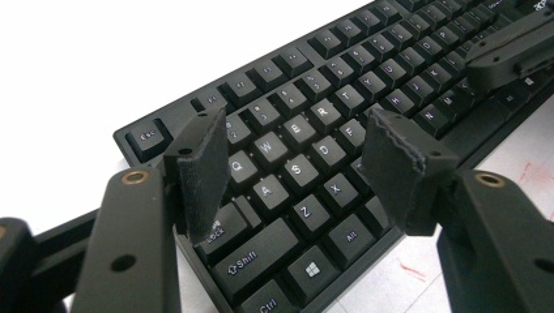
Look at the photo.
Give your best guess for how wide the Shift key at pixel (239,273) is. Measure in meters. 0.017 meters or so.
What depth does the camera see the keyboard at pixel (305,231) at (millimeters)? About 130 millimeters.
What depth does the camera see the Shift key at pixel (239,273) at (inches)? 4.7 inches from the camera.
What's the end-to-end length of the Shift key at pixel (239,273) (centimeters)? Estimated 3.8 centimeters.
